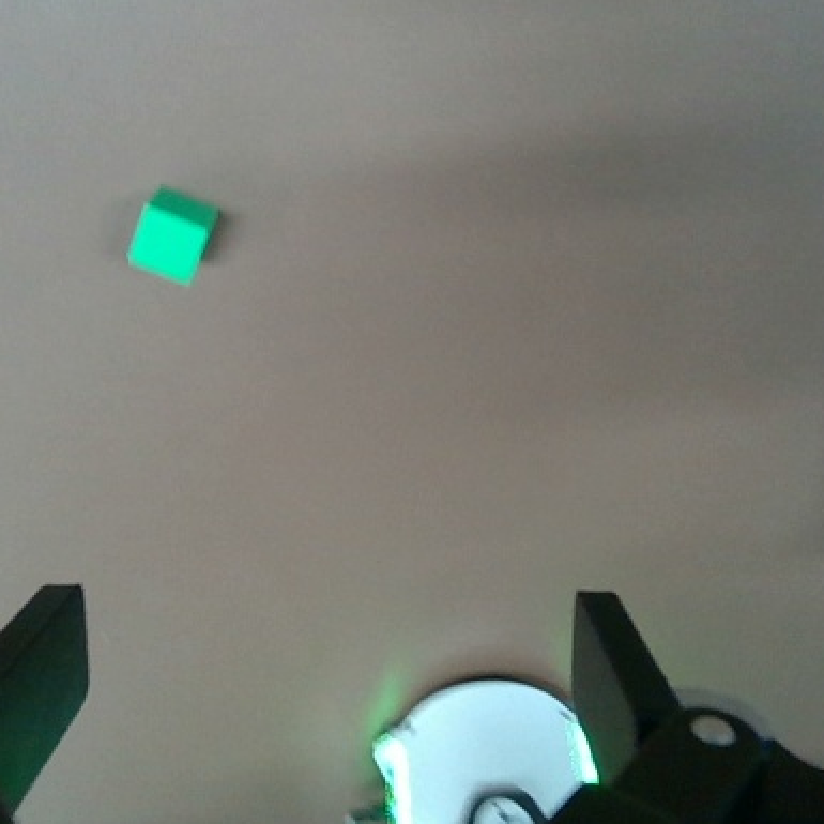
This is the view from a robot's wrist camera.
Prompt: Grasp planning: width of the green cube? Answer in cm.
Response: 3.5 centimeters

